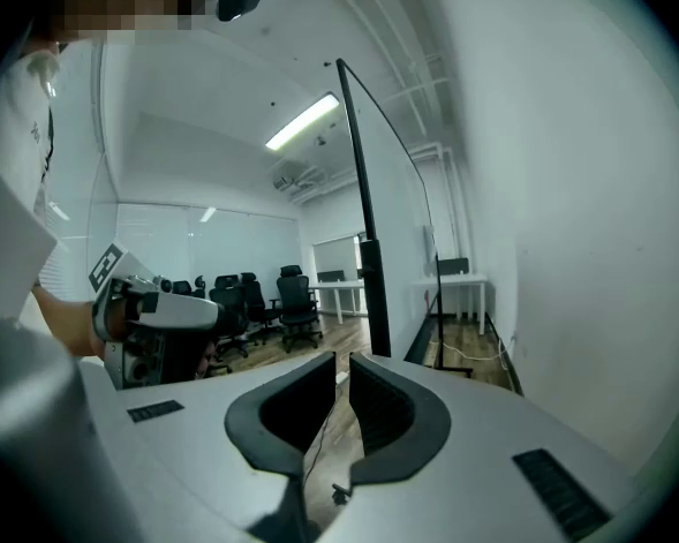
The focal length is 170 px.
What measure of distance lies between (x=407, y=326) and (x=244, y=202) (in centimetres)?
369.6

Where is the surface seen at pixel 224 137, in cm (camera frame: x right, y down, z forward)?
(-235.6, -264.1, 259.9)

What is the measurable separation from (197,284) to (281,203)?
2.53 m

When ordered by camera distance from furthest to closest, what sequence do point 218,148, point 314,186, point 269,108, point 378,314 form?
point 314,186 > point 218,148 > point 269,108 > point 378,314

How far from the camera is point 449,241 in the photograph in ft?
8.24

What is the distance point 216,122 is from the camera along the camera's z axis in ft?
6.84

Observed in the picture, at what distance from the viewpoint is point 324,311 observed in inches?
167.37

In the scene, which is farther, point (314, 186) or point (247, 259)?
point (314, 186)

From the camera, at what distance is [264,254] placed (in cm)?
340.9

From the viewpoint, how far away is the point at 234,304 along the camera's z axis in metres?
2.24

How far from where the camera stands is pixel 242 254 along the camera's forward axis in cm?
304.9

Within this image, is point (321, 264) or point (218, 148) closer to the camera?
point (218, 148)

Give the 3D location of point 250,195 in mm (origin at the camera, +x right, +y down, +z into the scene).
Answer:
(-1840, -1544, 3202)

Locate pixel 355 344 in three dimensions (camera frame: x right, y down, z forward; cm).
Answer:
(22.5, 104.5, 240.1)

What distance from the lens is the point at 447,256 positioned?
100.30 inches

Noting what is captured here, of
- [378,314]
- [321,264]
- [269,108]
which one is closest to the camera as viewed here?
[378,314]

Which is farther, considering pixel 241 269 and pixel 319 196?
pixel 319 196

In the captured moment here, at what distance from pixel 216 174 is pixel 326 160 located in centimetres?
228.7

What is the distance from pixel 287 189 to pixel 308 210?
74.1 centimetres

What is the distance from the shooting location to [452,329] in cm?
216.0

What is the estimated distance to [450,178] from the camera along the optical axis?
7.801 ft

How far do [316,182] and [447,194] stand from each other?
8.872 feet

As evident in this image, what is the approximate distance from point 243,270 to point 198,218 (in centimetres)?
120.9
